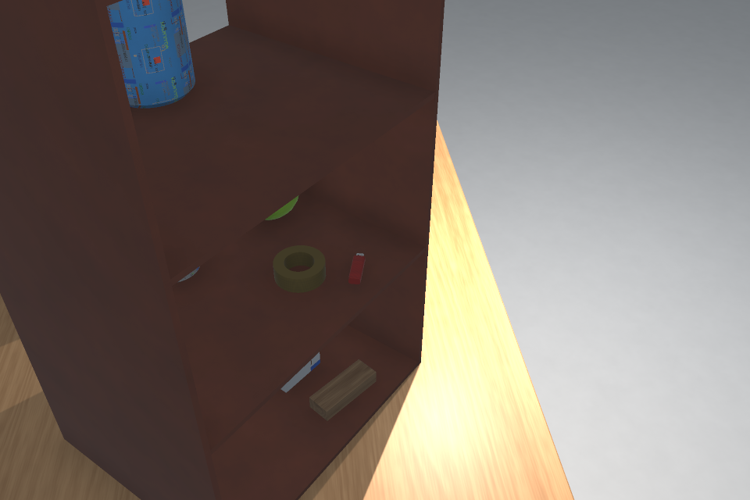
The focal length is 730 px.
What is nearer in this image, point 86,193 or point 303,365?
point 86,193

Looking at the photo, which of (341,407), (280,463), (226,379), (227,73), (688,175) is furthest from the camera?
(688,175)

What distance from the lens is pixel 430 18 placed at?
653mm

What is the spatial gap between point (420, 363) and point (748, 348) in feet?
4.117

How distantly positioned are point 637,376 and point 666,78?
169.3 centimetres

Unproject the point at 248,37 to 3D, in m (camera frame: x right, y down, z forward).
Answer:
(-0.137, -0.231, 0.790)

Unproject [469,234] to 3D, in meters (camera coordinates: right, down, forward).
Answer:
(0.150, -0.024, 1.151)

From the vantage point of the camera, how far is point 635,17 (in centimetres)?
349.0

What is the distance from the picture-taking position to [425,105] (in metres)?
0.709

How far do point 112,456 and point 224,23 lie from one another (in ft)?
9.759

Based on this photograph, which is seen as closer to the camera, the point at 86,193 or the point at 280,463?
the point at 86,193

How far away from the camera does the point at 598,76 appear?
300.0 centimetres

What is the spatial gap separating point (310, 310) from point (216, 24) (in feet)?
9.740

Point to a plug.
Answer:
(356,269)

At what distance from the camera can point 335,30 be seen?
728mm

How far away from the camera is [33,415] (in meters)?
0.876

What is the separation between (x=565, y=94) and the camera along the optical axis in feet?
9.455

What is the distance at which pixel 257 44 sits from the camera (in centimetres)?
77.6
